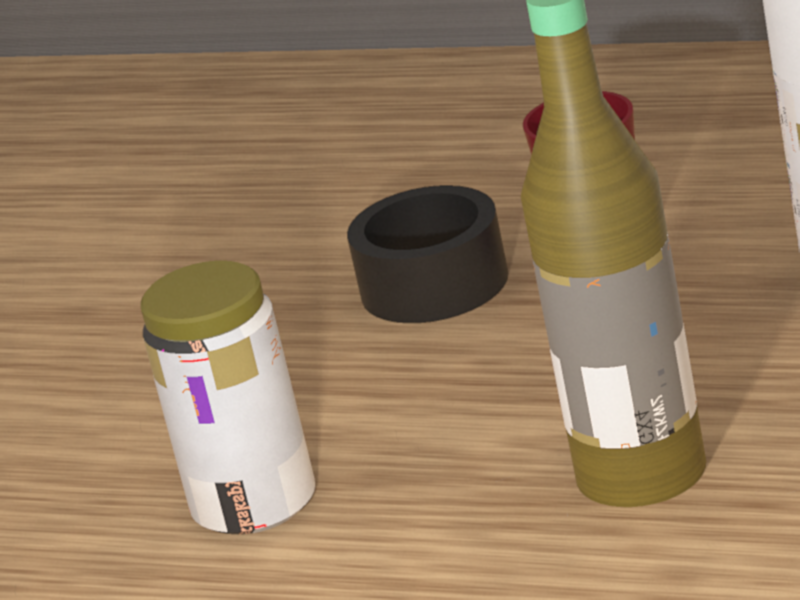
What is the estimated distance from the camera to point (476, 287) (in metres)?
1.908

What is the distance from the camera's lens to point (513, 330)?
1879 mm

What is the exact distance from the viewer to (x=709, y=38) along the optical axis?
2.198 metres

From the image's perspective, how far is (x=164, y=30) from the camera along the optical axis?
2.368 meters

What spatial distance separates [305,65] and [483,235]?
17.55 inches

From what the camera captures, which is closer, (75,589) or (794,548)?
(794,548)

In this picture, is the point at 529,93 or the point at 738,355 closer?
the point at 738,355

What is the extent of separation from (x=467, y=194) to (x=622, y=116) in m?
0.119

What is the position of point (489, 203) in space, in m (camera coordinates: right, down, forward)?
(0.058, -0.063, 1.933)

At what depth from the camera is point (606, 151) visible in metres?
1.587

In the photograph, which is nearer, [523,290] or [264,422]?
[264,422]

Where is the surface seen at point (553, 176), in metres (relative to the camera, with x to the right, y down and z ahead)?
(0.082, -0.066, 1.592)

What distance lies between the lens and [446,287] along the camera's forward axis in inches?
74.73

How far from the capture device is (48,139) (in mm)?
2277

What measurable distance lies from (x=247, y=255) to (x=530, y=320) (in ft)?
0.813

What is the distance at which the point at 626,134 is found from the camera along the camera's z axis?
160.1 cm

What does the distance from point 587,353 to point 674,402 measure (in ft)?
0.201
